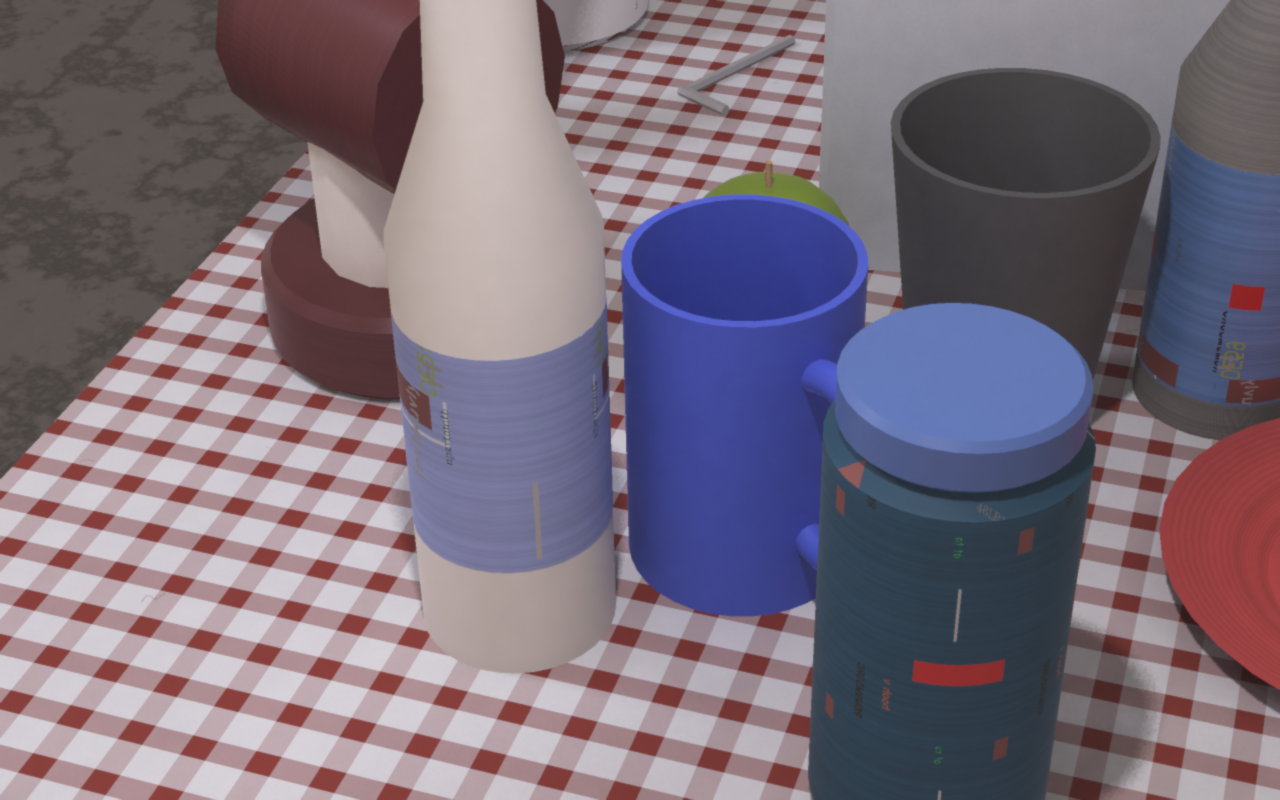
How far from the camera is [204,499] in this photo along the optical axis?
68.7 cm

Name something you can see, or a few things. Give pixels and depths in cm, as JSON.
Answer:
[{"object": "jar", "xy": [947, 556], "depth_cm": 48.2}, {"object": "hex key", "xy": [727, 72], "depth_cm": 92.0}]

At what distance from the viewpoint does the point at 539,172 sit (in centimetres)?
53.2

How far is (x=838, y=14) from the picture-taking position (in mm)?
732

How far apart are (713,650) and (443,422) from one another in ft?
0.39

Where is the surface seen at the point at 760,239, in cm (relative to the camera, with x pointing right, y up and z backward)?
(3.7, 5.0, -63.5)

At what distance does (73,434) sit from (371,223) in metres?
0.13

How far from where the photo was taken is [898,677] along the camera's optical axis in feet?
1.67

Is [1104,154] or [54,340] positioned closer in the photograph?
[1104,154]

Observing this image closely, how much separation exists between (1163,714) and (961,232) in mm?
157

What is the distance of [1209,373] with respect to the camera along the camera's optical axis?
2.261ft

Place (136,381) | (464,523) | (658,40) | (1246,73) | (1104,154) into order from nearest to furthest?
(464,523) → (1246,73) → (1104,154) → (136,381) → (658,40)

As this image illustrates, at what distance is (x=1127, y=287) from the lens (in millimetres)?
779

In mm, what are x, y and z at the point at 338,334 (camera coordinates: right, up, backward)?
(-105, 23, -713)

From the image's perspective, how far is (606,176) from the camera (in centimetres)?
85.4

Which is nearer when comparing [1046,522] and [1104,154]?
[1046,522]

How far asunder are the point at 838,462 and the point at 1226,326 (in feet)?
0.78

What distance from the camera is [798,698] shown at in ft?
1.99
